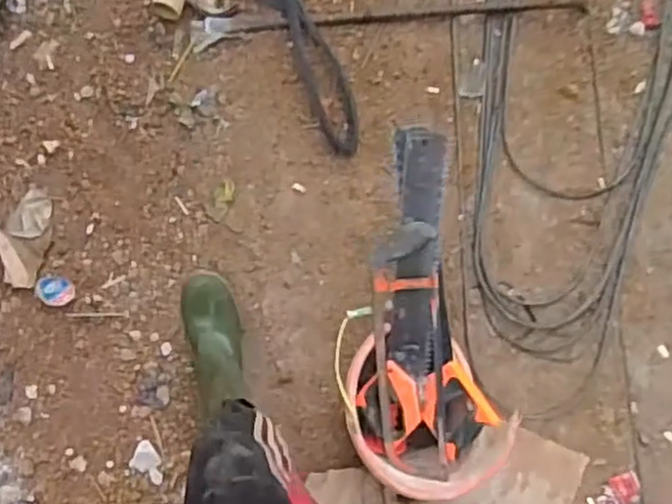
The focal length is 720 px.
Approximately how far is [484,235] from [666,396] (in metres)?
0.47

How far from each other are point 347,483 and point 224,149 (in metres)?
0.68

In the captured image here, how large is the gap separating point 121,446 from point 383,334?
0.52 metres

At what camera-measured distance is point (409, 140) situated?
1.17 m

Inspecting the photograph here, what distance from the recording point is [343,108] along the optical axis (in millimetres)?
1464

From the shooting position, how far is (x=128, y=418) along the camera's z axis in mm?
1281

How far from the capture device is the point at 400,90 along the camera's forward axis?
151.0 centimetres

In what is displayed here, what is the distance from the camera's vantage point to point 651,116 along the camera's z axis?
5.298 feet

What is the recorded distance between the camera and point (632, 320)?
59.59 inches

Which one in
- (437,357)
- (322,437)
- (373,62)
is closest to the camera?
(437,357)

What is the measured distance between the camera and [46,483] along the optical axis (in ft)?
4.01

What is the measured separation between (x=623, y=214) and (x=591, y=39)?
382 mm

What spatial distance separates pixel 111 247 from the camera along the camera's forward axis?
52.69 inches

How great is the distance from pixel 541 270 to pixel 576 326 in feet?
0.41

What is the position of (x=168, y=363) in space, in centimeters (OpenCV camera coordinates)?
(-31.6, 21.1, 131.8)

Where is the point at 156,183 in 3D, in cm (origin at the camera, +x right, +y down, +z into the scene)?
(-35.3, -13.5, 138.3)

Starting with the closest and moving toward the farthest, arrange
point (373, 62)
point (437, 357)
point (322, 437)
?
point (437, 357)
point (322, 437)
point (373, 62)

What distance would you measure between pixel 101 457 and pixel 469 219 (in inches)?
32.76

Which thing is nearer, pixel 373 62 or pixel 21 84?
pixel 21 84

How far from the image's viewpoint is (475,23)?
5.132ft

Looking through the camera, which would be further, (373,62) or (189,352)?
(373,62)

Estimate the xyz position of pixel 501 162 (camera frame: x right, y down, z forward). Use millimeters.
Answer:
(319, -175, 1517)

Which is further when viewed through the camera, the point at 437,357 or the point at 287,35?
the point at 287,35
